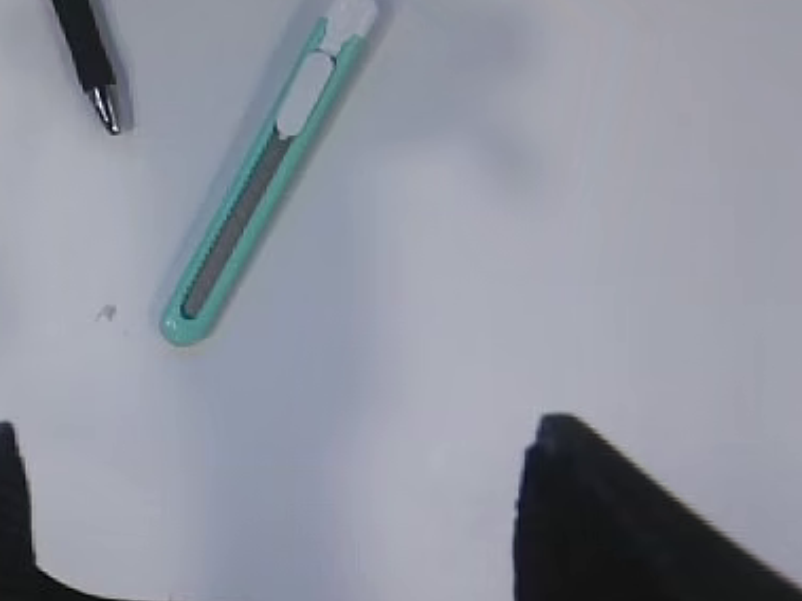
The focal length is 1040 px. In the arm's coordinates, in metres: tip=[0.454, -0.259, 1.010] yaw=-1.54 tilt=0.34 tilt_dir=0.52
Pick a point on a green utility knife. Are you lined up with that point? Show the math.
Green utility knife: pixel (284, 142)
Where the gripper would land: (365, 222)
Offset right in the image: about -0.026 m
Offset up in the image: about 0.026 m
Image right, in the arm's axes = (cos(yaw), sin(yaw)) = (cos(-1.54), sin(-1.54)) = (0.031, -1.000)
Image up, in the arm's axes = (-sin(yaw), cos(yaw)) = (1.000, 0.031)
Move = offset right * image right + offset up * image up = -0.026 * (0.031, -1.000) + 0.026 * (1.000, 0.031) = (0.025, 0.027) m
Target = tip + move = (0.454, -0.259) + (0.025, 0.027) = (0.479, -0.232) m
Distance to move = sqrt(0.025^2 + 0.027^2) = 0.037 m
Lined up (within 0.02 m)? 0.037 >= 0.02, so no
